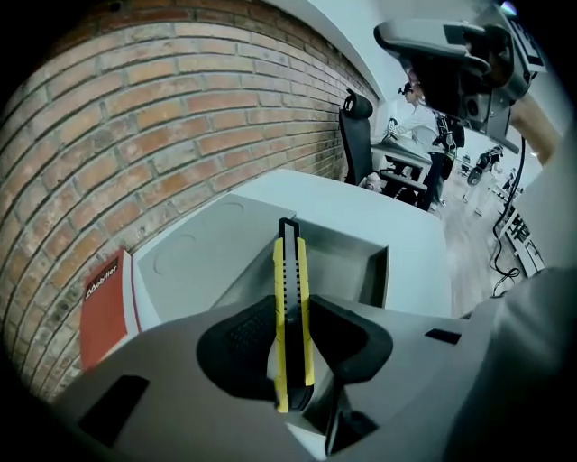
1. In terms of depth, which comes first from the camera: the grey box at (385,271) or the utility knife at (288,262)?
The utility knife.
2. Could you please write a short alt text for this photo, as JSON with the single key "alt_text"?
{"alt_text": "Wide-angle view from a gripper over a table with an open box, with a wall on the left and a workspace in the background"}
3. Point (280,273) closer than 50 millimetres to the lens?
No.
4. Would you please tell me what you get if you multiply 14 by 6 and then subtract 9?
It's 75.
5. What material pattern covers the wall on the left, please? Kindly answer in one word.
Brick
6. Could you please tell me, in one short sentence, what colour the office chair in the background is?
The office chair is black.
7. how far between point (183,262) and the grey box at (385,271)
No need to be exact.
Approximately 266 millimetres.
8. Give me the depth of point (183,262). No need to be exact.
Approximately 156 millimetres.
